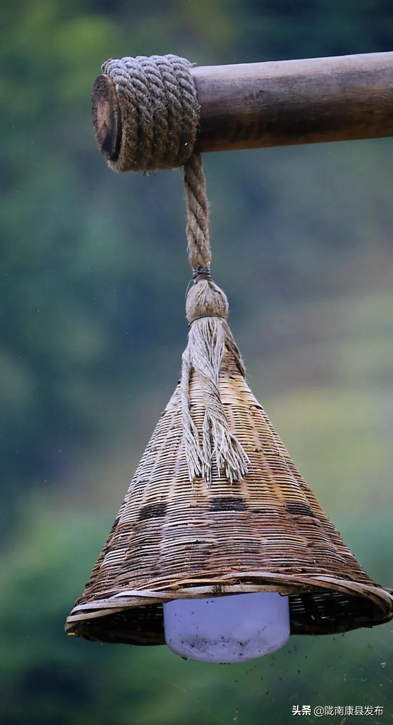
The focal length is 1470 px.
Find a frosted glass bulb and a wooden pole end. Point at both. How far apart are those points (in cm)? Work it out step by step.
Frosted glass bulb: at (228, 626), depth ~ 124.5 cm
Wooden pole end: at (106, 117), depth ~ 134.5 cm
Offset in the image plane ~ 46.2 cm
Depth offset = 134.5 - 124.5 = 10.0 cm
Total distance = sqrt(offset in the image plane**2 + depth offset**2) = sqrt(46.2**2 + 10.0**2) = 47.3 cm
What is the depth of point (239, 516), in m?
1.245
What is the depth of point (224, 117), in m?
1.352
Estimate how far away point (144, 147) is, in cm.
133.2
